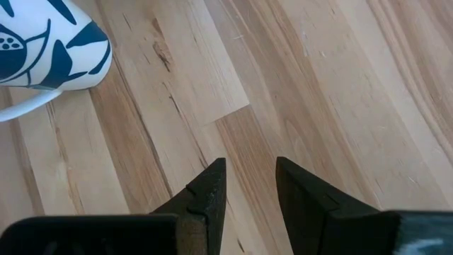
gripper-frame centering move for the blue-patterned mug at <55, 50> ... 12.8 cm left; 5.1 cm up
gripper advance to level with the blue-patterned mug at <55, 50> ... 6.4 cm
